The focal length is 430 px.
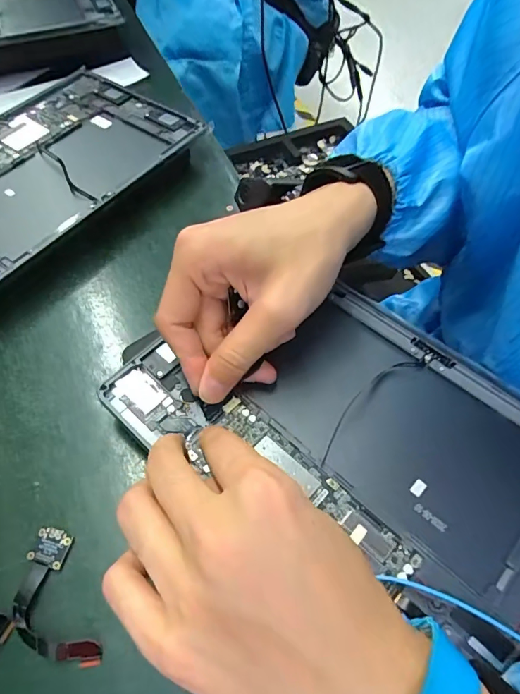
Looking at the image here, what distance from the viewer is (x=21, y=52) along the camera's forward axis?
1.403ft

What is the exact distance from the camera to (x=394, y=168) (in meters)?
0.279

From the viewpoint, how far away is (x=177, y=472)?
167 mm

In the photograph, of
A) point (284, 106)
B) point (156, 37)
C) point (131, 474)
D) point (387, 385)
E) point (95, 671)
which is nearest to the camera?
point (95, 671)

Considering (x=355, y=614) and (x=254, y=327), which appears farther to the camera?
(x=254, y=327)

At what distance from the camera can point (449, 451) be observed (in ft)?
0.837

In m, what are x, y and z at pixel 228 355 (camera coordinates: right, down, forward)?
(-0.018, 0.005, 0.228)

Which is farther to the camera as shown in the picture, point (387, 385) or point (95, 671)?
point (387, 385)

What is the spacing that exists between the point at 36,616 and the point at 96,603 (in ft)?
0.096

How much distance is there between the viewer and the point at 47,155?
1.195ft

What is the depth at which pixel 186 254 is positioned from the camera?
0.219m

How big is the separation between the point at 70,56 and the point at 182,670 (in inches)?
22.17

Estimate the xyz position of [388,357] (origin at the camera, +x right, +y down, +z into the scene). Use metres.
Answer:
(0.077, 0.008, 0.280)

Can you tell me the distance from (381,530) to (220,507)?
111 millimetres

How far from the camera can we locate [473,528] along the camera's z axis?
230mm

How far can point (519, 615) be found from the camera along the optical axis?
20.7cm

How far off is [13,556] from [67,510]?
0.116 feet

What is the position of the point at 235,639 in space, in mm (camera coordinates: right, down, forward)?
(-9, 96, 137)

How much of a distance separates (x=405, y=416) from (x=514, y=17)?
0.206 m

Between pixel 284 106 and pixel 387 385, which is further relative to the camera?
pixel 284 106

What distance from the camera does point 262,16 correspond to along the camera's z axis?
26.97 inches

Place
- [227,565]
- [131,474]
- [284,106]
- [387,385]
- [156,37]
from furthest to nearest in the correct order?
[284,106] > [156,37] > [387,385] > [131,474] > [227,565]

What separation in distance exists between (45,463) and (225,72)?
0.701m
